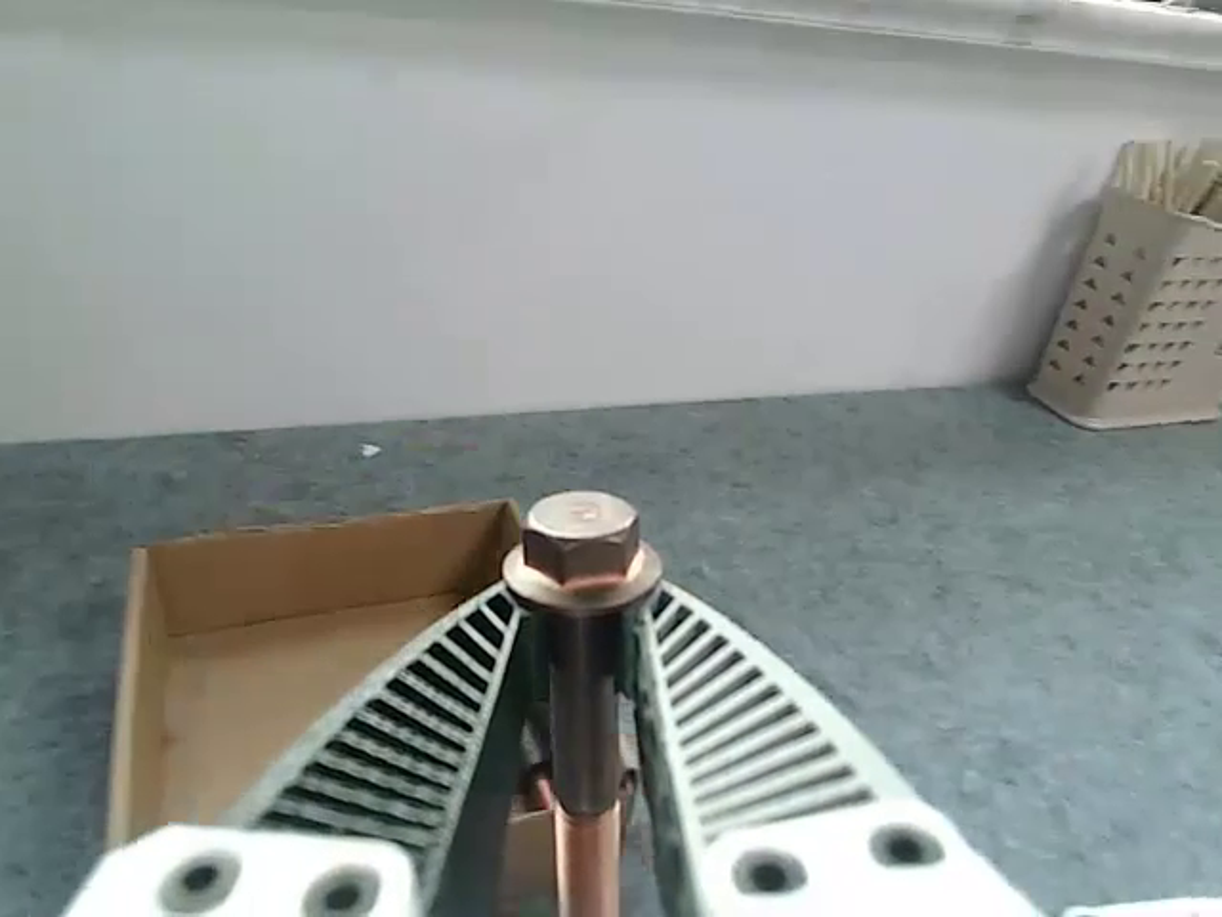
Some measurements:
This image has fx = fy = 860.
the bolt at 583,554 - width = 0.6 in
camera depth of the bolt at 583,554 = 4.3 in
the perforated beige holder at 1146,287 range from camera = 22.5 in
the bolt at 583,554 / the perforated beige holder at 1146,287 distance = 23.5 in
